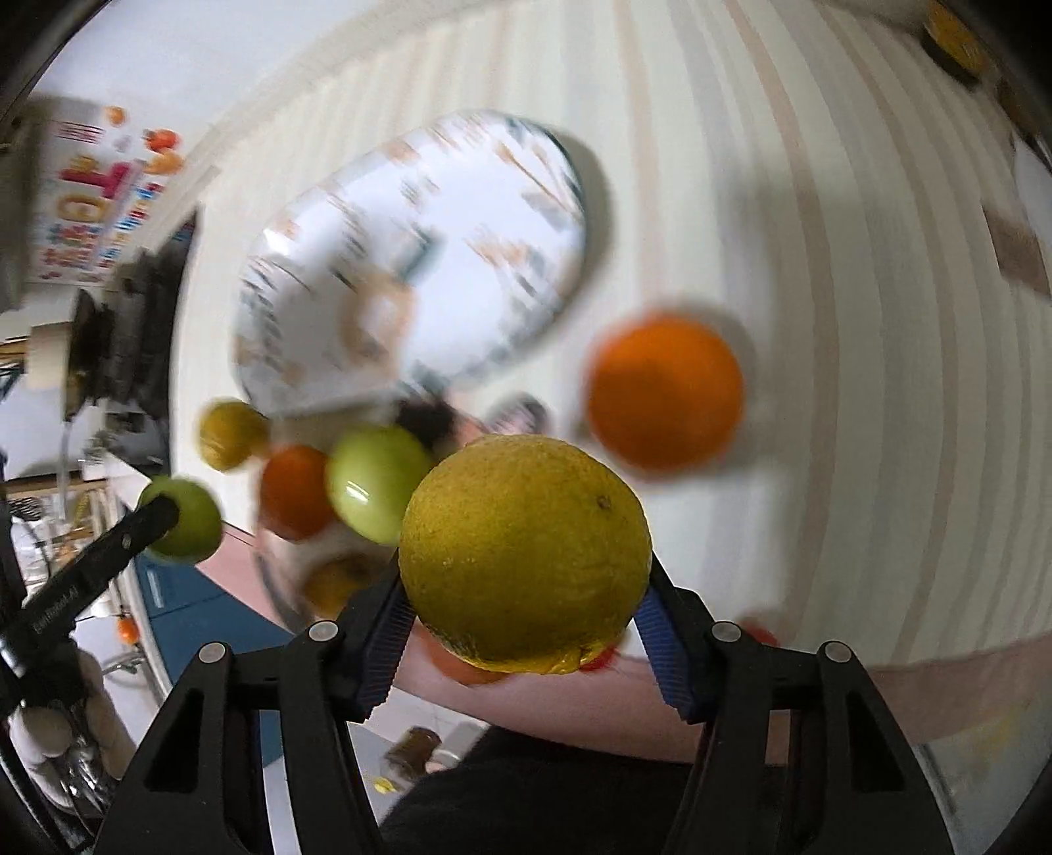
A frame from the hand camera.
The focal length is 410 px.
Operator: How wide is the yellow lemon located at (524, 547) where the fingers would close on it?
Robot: 2.3 in
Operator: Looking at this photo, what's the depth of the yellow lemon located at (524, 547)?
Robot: 3.1 in
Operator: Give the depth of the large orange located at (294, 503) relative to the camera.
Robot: 7.7 in
